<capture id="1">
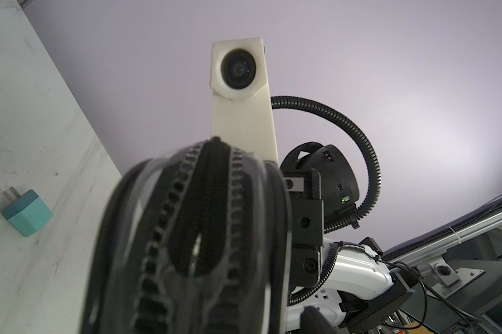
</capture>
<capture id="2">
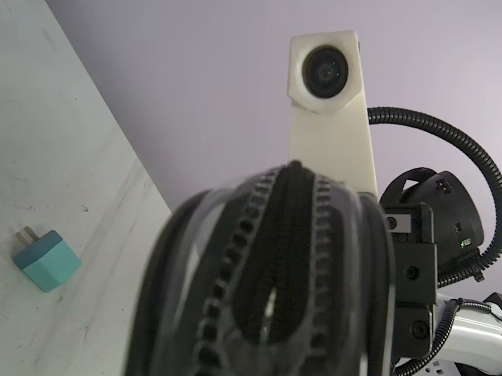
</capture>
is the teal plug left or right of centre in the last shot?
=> left
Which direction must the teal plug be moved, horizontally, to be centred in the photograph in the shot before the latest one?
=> right
